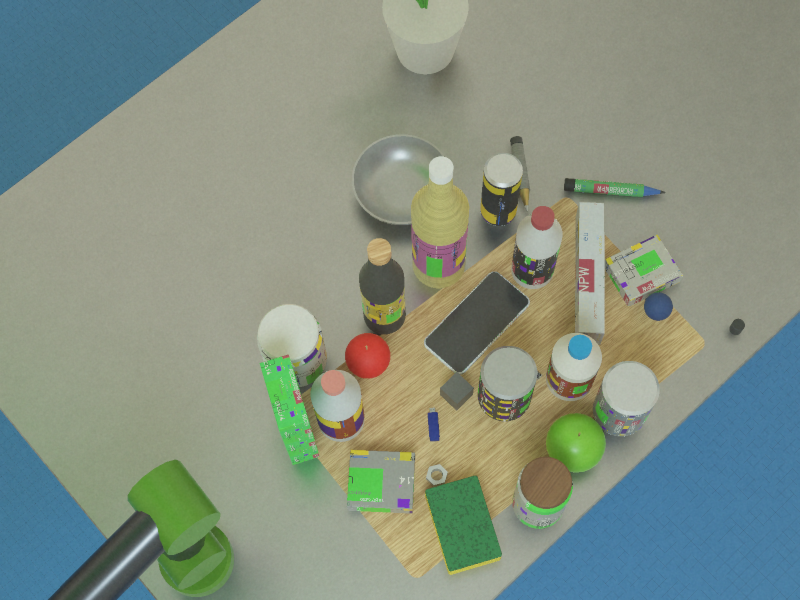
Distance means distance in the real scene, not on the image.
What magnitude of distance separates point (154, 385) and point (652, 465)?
108.4cm

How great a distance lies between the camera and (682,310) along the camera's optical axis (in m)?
1.804

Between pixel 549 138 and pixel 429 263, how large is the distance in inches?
12.23

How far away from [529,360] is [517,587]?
2.763ft

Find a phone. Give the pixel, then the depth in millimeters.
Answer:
(476, 322), 1794 millimeters

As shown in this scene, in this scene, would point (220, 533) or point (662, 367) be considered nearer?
point (220, 533)

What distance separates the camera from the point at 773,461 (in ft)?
8.037

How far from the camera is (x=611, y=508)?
242.3cm

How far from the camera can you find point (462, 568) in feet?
5.423

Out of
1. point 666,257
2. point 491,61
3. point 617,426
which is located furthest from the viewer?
point 491,61

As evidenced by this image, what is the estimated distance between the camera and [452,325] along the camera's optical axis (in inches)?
70.60

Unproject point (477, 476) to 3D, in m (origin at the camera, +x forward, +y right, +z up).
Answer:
(1.690, 0.103, -0.233)

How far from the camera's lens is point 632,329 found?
1.795 m

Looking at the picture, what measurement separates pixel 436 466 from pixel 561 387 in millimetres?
199

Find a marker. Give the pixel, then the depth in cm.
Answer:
(520, 154), 187.8 cm

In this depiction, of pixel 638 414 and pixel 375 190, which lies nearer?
pixel 638 414

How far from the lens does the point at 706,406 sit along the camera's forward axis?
2.492 m

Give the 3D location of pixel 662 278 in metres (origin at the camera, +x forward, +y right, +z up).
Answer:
(1.794, 0.369, 0.030)

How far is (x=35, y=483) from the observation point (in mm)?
2461
